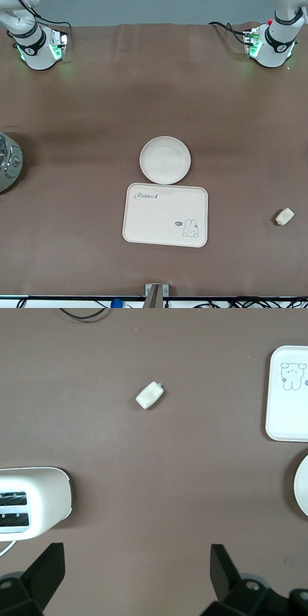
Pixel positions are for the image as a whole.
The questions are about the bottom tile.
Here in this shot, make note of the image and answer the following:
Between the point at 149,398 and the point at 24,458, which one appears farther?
the point at 24,458

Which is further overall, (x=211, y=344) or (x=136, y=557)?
(x=136, y=557)

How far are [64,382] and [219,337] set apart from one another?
0.39 m

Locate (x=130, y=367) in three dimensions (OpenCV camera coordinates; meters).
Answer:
(-0.057, -0.230, 0.605)

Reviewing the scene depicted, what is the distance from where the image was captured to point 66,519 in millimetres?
635

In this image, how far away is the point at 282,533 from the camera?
2.036ft

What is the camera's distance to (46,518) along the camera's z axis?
497 mm

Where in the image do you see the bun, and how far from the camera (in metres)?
(150, 395), 0.586 metres

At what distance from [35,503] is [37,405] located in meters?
0.27

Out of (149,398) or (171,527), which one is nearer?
(149,398)

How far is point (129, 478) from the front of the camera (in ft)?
2.04

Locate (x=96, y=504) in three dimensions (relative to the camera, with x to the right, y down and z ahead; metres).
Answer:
(-0.148, 0.109, 0.630)

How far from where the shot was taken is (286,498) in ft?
2.02

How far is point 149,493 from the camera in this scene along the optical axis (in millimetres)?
624

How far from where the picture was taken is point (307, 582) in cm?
62.7

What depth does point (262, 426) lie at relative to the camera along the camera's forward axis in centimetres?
60.5

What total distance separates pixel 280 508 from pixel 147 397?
0.43m

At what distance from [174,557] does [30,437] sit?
47.3 centimetres
